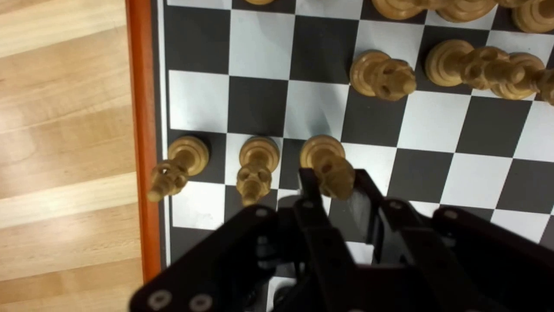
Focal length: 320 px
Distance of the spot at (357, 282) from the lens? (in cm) 7.8 cm
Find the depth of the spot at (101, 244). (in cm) 28.2 cm
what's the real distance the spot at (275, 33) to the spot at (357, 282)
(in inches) 6.5 in
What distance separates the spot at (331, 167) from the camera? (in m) 0.167 m
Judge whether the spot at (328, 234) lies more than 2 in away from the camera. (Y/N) Y
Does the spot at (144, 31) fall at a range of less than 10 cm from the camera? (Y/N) N
